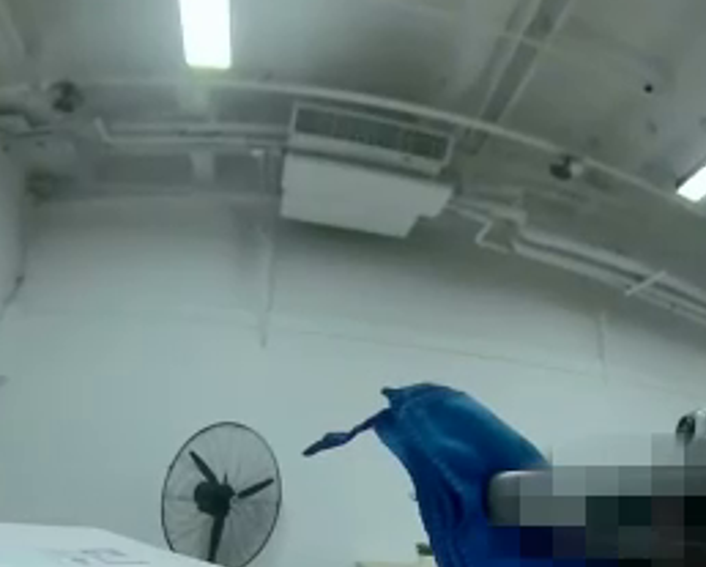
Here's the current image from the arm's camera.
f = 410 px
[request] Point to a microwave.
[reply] Not in this picture.
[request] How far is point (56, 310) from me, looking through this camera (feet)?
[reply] Around 7.6 feet.
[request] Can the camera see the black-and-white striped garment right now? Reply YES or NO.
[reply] NO.
